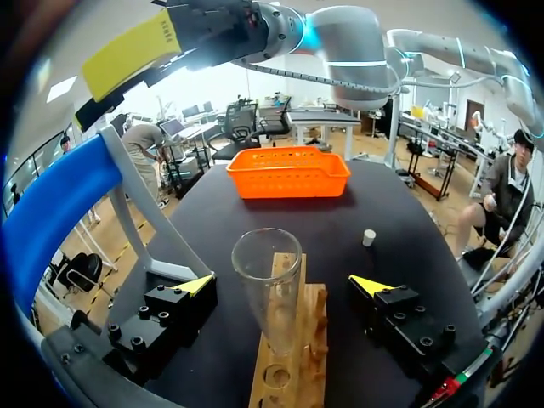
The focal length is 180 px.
(1) How much farther off is the point at column 431, row 162 than the point at column 356, row 252? Report lengths in inches. No need to be exact. Format: JSON
Solution: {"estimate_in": 92}
(2) The point at column 126, row 217 or the point at column 214, row 87, farther from camera? Format: JSON
Solution: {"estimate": "point at column 214, row 87"}
(3) Distance of the point at column 356, row 252 relative to the point at column 187, row 91? Report lengths in inches. No need to be exact. Format: JSON
Solution: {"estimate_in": 237}
(4) Answer this for the image: the point at column 372, row 189 closer to the camera than the point at column 414, row 240? Format: JSON
Solution: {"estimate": false}
(5) What distance is the point at column 187, row 91 from the camera at? Report lengths in inches. No need to be exact. Format: JSON
Solution: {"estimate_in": 158}
